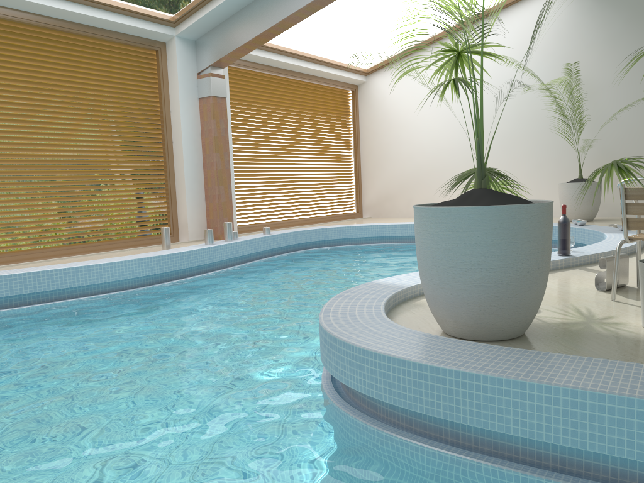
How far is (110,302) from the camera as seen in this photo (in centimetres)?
533

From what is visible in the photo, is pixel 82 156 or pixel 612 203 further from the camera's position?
pixel 612 203

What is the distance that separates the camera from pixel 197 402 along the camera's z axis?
271cm

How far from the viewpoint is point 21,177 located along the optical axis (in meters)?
6.92

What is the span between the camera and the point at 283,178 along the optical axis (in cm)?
1099

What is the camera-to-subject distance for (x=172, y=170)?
850 cm

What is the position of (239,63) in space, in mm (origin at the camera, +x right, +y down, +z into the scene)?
(-1423, -3067, 9594)

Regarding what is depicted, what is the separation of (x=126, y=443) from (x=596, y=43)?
10235 mm

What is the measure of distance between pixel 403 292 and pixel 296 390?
110cm

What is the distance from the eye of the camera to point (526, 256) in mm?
2471

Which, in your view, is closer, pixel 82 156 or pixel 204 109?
pixel 82 156

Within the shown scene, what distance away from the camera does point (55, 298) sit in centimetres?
553

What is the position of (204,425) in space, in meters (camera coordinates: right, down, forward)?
(-0.51, 0.81, 2.44)

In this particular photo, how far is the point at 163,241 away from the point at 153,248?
0.75 metres

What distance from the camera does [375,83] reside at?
40.6 feet

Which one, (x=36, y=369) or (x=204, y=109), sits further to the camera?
(x=204, y=109)

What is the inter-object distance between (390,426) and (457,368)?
1.62 feet

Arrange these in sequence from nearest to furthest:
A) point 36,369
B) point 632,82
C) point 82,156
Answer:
point 36,369 < point 82,156 < point 632,82

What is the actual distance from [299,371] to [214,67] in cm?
653

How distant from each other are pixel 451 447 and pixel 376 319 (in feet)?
2.73

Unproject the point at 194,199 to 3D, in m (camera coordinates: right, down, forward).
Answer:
(-1.97, -0.64, 8.57)

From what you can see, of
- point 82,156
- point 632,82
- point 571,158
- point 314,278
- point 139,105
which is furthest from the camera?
point 571,158

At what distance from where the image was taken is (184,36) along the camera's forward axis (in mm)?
8293
